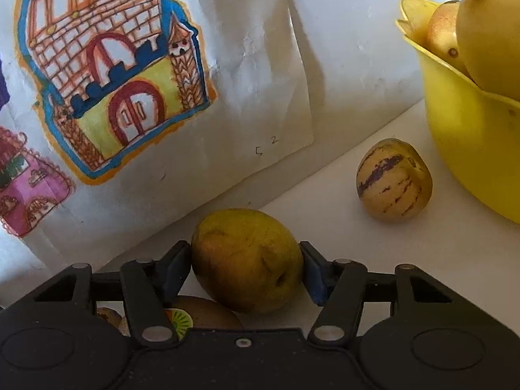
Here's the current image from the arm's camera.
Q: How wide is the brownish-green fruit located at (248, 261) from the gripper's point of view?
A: 1.8 inches
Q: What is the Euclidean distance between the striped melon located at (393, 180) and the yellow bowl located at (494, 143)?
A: 2.3 inches
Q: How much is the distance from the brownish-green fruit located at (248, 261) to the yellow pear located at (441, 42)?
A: 6.9 inches
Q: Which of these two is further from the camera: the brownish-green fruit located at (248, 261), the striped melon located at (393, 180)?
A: the striped melon
